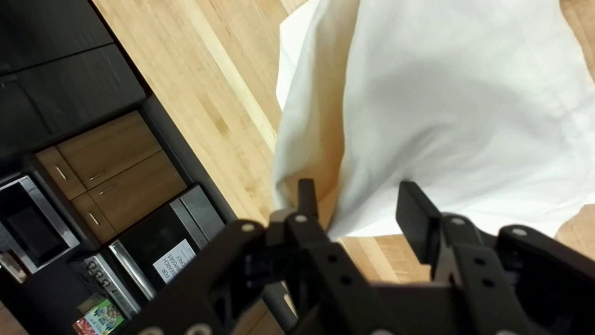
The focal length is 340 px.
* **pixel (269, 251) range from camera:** 0.11 m
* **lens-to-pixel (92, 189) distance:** 1.95 m
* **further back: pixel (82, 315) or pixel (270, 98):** pixel (82, 315)
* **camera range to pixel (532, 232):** 0.12 m
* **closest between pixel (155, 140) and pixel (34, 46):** pixel (34, 46)
